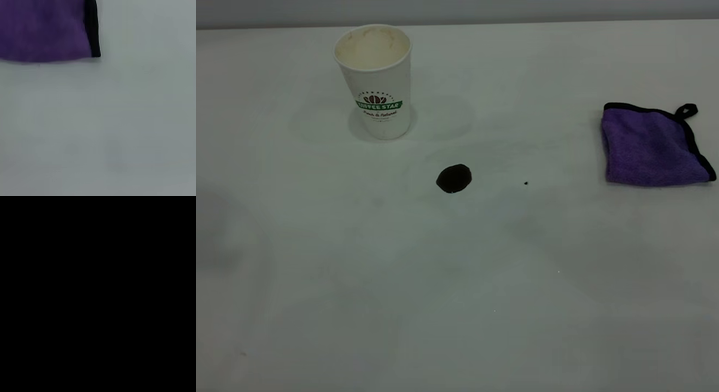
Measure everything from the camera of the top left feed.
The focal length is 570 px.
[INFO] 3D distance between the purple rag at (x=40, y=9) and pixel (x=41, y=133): 13.8 centimetres
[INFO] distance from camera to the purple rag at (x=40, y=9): 58.1 centimetres
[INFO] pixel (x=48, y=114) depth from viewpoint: 52.8 centimetres
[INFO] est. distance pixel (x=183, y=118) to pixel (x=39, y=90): 13.8 centimetres
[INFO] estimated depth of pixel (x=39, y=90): 54.1 centimetres
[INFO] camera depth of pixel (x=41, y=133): 51.8 centimetres
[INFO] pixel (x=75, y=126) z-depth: 52.2 centimetres
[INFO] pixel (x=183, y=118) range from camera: 52.6 centimetres
